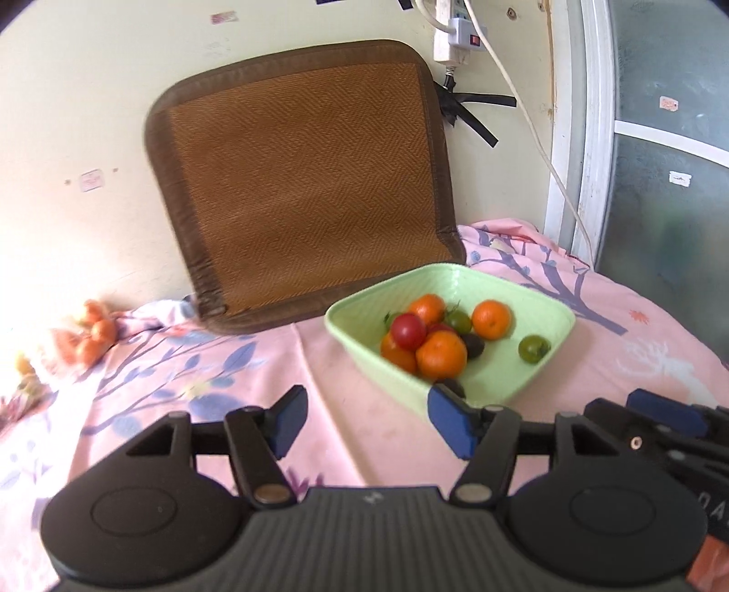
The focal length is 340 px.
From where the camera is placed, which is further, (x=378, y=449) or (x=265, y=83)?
(x=265, y=83)

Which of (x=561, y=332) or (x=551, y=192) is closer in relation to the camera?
(x=561, y=332)

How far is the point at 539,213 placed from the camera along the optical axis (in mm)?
587

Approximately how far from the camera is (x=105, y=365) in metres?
0.308

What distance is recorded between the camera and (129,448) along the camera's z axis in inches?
2.55

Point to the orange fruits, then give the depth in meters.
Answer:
[89,334], 0.324 meters

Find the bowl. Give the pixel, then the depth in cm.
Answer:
(364, 355), 23.1 cm

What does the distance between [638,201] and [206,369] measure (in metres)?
0.658

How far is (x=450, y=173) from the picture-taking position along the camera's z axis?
45.8cm

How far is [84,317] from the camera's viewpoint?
1.078ft

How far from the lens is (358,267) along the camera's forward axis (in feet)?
1.495

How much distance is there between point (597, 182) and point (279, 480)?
2.053ft

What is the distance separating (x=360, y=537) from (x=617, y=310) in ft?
1.431

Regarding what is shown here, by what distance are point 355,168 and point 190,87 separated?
0.238 metres

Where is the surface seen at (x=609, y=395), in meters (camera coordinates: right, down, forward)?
(0.206, 0.072, 0.238)

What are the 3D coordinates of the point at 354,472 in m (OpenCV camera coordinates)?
(-0.012, 0.101, 0.200)

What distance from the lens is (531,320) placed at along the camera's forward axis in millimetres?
296

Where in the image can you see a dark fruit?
[450, 387]

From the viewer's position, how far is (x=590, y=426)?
79mm

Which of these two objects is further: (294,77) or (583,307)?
(583,307)
